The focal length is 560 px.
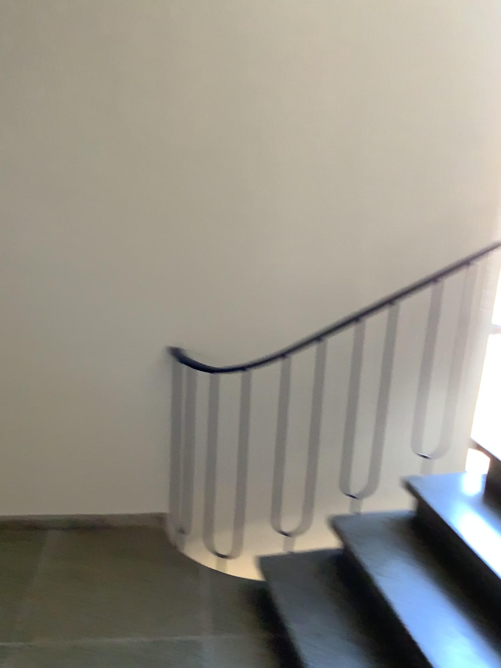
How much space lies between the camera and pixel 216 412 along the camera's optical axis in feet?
8.56

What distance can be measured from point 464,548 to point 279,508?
1.01m

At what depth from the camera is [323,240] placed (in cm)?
246

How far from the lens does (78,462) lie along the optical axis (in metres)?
2.58

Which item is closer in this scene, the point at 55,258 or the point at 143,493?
the point at 55,258

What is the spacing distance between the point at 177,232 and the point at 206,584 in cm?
148

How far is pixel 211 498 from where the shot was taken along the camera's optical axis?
107 inches

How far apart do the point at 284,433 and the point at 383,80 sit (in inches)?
64.1

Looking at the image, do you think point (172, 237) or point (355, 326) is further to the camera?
point (355, 326)

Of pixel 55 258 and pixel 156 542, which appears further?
pixel 156 542

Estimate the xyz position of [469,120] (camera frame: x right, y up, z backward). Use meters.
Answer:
(0.96, 0.90, -2.41)

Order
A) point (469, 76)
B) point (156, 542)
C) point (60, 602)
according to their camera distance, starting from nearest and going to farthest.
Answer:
point (60, 602) → point (469, 76) → point (156, 542)

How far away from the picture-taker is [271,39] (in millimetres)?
2221

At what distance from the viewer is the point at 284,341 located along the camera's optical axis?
256 cm

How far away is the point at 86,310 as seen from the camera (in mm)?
2408

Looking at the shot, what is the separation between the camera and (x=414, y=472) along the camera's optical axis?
2.82 meters

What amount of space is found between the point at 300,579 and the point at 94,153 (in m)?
1.88

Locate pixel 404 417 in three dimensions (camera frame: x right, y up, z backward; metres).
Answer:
(0.77, -0.45, -2.75)

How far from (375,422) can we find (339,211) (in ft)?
3.21

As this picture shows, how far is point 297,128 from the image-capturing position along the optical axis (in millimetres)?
2326

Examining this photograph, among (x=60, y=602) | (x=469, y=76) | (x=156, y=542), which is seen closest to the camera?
(x=60, y=602)

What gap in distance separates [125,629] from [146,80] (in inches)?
82.3

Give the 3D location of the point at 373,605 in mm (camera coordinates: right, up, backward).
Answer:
(445, -1004, -2000)
